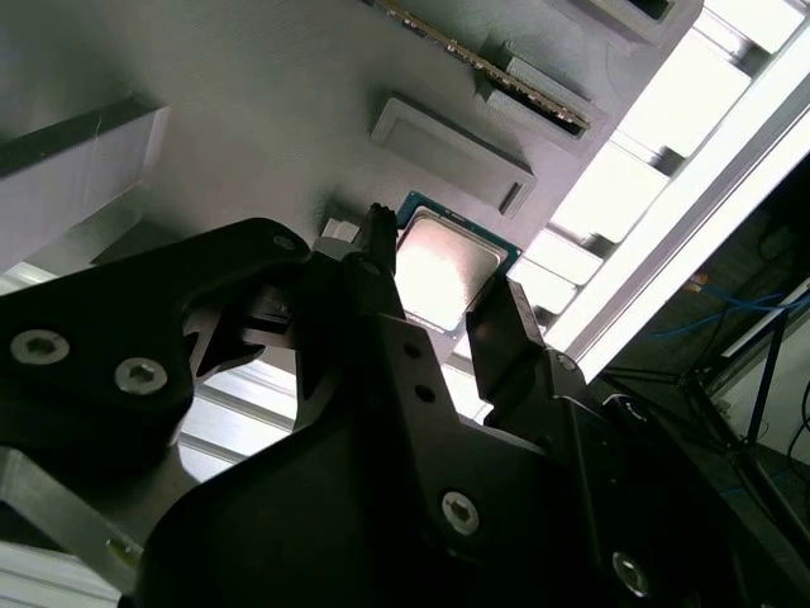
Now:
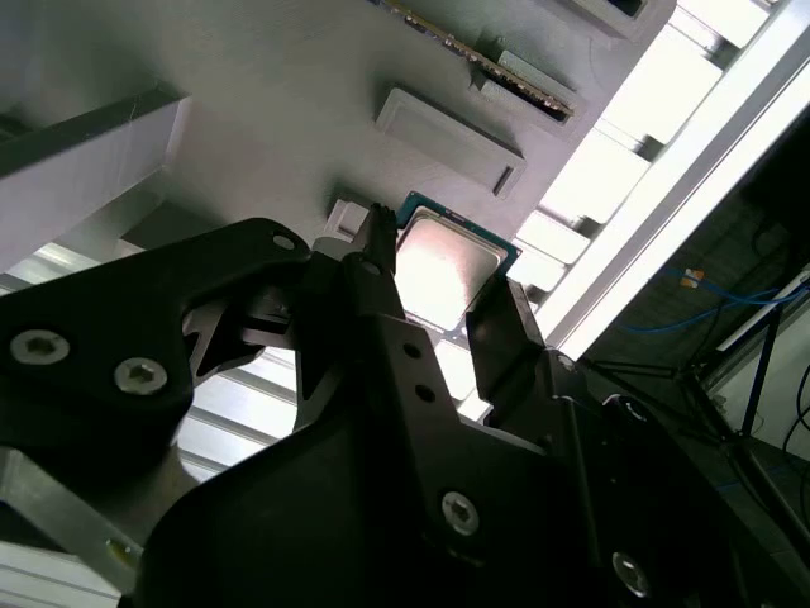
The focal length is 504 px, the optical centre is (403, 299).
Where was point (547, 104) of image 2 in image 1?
[560, 116]
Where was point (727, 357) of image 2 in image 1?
[731, 363]
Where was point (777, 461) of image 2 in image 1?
[781, 466]
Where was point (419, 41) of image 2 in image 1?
[419, 46]
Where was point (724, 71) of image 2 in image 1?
[753, 78]
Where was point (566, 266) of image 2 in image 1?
[577, 287]
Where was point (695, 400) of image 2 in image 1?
[699, 406]
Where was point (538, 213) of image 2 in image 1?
[548, 231]
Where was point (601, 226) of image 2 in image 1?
[615, 245]
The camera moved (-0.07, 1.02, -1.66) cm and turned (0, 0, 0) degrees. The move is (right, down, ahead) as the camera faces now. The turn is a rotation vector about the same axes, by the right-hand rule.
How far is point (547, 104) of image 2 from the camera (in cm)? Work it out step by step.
Match in image 1: (560, 116)
Lens distortion: small
Without the rotation = (560, 116) rotated by (0, 0, 0) degrees = (560, 116)
Disparity in x = 560 - 547 = 13 px
Pixels from centre = 560 - 403 = 157 px
Depth = (focal length × move right - pixels from centre × move ahead) / disparity = (504 × (-0.07) - 157 × (-1.66)) / 13 = (-35.28 - (-260.62)) / 13 = 225.34 / 13 = 17.3 cm
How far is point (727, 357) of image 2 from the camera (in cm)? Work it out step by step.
Match in image 1: (731, 363)
Lens distortion: small
Without the rotation = (731, 363) rotated by (0, 0, 0) degrees = (731, 363)
Disparity in y = 363 - 357 = 6 px, too small to triangulate
Estimated depth ≈ 119.2 cm
